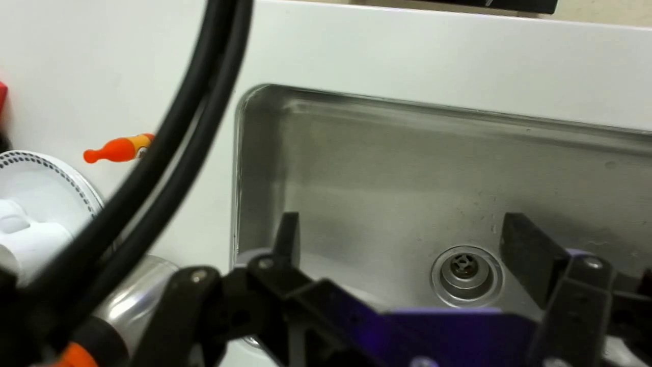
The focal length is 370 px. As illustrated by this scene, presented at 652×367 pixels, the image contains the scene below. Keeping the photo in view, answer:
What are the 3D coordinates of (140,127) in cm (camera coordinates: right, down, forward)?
(-27.5, -8.5, 54.8)

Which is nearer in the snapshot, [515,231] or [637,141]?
[515,231]

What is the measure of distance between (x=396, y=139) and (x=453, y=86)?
171 mm

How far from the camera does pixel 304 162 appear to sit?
64.3 cm

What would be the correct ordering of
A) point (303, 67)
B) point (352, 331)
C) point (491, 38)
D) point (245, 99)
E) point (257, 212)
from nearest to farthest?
point (352, 331)
point (491, 38)
point (303, 67)
point (245, 99)
point (257, 212)

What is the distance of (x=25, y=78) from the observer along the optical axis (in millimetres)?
576

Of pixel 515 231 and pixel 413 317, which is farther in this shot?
pixel 515 231

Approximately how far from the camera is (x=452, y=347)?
84 mm

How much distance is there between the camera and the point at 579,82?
0.402 meters

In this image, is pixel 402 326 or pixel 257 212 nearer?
pixel 402 326

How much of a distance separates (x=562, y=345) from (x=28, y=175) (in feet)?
2.434

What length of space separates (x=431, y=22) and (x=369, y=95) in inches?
4.17

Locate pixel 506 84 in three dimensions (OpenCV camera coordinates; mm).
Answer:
(200, -112, 420)

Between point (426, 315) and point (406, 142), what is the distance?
0.520 meters

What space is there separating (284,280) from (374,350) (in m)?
0.041

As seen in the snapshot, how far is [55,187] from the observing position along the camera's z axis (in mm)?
591

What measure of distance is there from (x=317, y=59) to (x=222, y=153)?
0.614ft

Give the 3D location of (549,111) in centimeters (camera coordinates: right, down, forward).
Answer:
(24.6, -8.2, 41.8)

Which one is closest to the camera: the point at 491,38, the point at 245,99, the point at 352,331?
the point at 352,331

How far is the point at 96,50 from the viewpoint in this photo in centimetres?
53.2

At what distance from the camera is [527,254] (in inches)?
5.49

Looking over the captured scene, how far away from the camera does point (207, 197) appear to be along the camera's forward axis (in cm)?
55.3

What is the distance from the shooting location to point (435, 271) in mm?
653
